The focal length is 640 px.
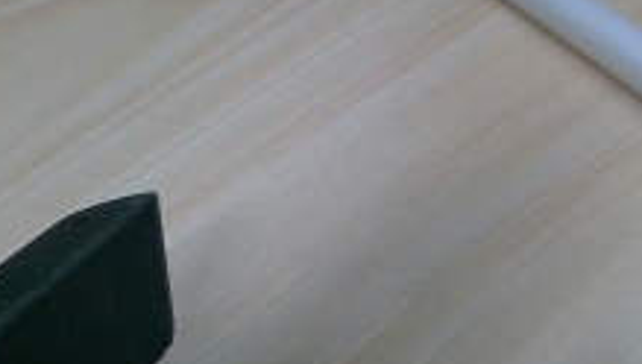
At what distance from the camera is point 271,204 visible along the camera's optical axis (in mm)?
134

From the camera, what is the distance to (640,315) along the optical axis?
0.116 metres

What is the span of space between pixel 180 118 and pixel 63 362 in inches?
3.33

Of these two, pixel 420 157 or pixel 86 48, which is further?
pixel 86 48

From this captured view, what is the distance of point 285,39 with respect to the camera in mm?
157

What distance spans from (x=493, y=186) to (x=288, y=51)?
0.059 meters

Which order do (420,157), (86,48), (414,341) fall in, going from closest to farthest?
(414,341) → (420,157) → (86,48)

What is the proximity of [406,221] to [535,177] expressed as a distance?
3.0cm

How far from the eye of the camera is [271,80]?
0.150 meters

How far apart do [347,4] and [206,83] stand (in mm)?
41

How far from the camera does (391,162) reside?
13.7 centimetres

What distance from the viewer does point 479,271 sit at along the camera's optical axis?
0.123 meters

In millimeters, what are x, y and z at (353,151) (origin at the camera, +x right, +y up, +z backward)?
(7, 7, -139)

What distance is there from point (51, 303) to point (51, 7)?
0.120 m

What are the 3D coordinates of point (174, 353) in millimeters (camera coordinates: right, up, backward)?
(-26, -31, -120)

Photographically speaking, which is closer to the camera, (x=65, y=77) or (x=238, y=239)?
(x=238, y=239)

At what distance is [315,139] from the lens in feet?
0.464

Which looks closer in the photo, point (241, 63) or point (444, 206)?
point (444, 206)

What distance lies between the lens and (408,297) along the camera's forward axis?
0.399 ft

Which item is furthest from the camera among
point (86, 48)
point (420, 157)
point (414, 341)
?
point (86, 48)

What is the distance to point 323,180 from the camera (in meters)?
0.136

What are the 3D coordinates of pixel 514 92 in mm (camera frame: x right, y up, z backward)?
(46, 21, -145)

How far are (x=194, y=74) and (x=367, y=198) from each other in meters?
0.052
